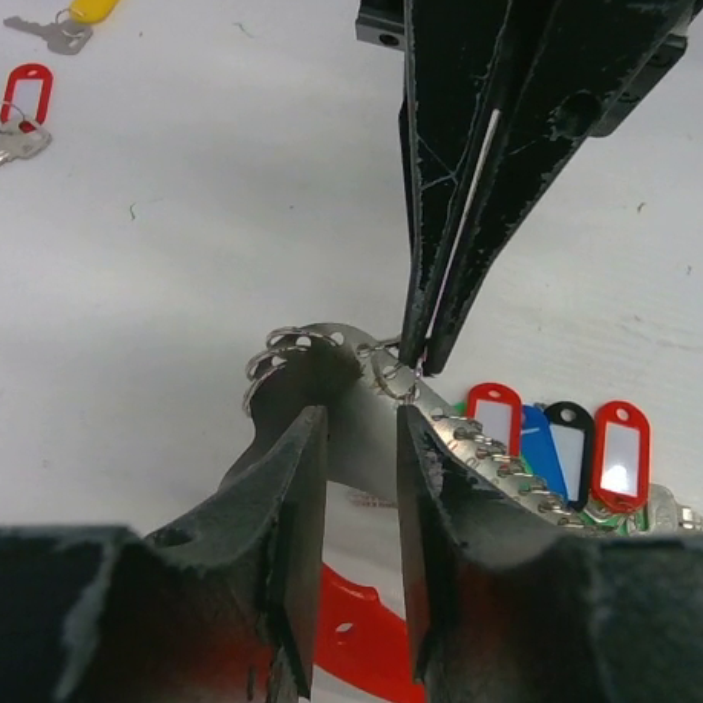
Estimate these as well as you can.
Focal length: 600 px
If I wanted my jaws lined up with the yellow tag at pixel (92, 5), how far would I slide sideways?
left: 156 millimetres
Left/right offset of the red tag at pixel (31, 80) with respect to the end effector?
left: 180 millimetres
How far in front of the end effector tip, along its axis, is the red tag at pixel (31, 80)?
236 millimetres
